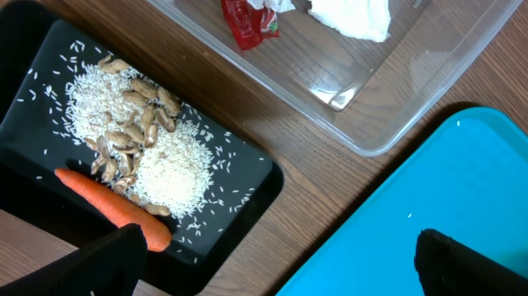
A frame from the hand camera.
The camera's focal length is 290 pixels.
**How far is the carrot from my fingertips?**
260 mm

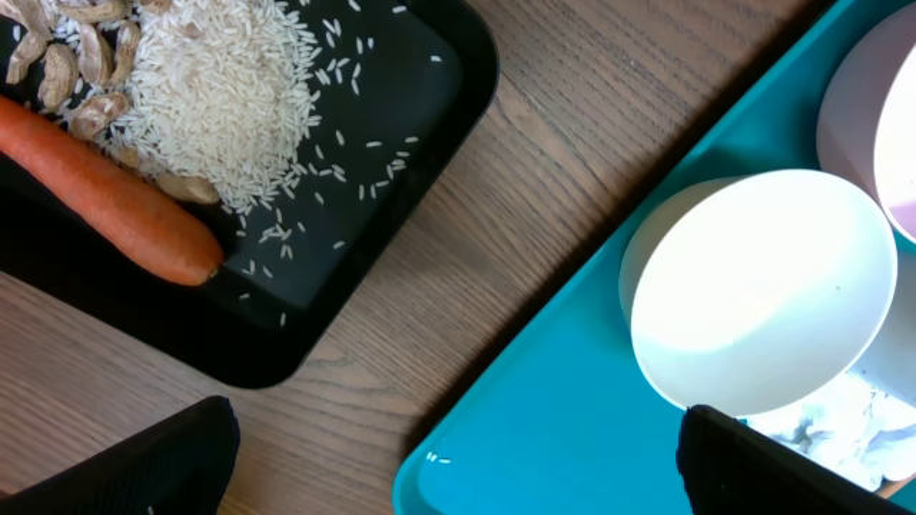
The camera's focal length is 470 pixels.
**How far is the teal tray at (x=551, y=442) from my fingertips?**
209 mm

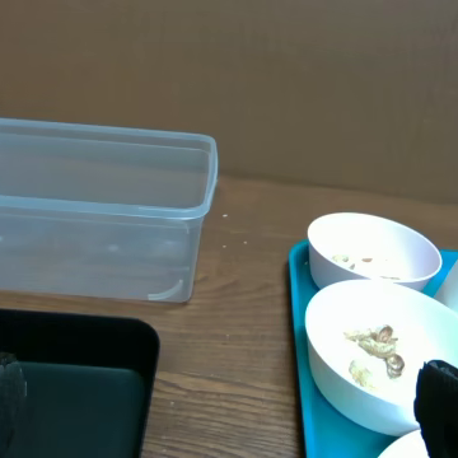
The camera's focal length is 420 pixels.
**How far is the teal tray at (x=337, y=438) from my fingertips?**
208 mm

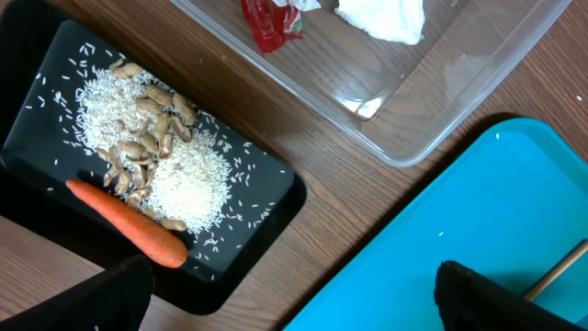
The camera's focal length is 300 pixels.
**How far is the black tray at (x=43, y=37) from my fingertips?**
298 mm

